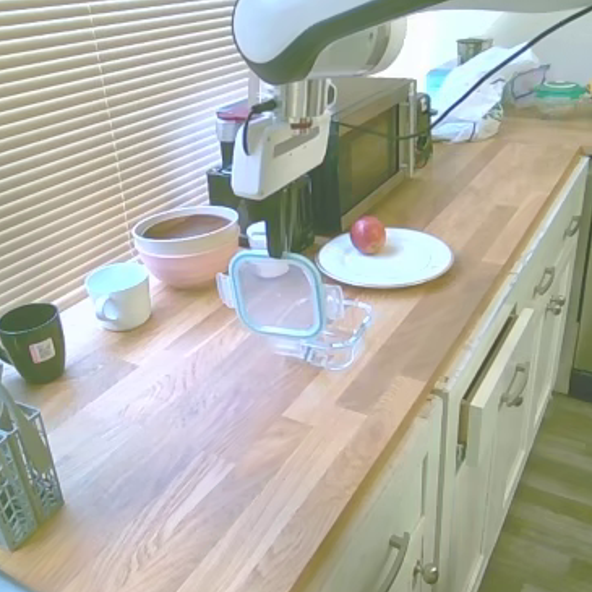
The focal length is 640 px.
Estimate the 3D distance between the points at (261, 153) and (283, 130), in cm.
5.0
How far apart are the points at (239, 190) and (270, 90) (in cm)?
11.3
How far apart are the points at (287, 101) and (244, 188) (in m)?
0.11
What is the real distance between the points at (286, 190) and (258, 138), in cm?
11.0
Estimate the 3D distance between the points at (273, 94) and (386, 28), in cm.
14.3
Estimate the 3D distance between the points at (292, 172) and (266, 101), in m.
0.09
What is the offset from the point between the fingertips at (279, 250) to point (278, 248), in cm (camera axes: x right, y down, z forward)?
-0.2, -0.2, -0.9
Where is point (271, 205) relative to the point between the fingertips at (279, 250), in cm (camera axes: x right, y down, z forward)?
-0.8, -5.3, -4.1
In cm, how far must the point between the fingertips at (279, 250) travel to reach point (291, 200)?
6.8
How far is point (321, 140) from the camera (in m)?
0.81
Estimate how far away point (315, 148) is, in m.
0.79
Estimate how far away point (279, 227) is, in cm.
77.4
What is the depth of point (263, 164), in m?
0.66
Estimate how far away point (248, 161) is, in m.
0.66
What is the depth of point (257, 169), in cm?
66.0
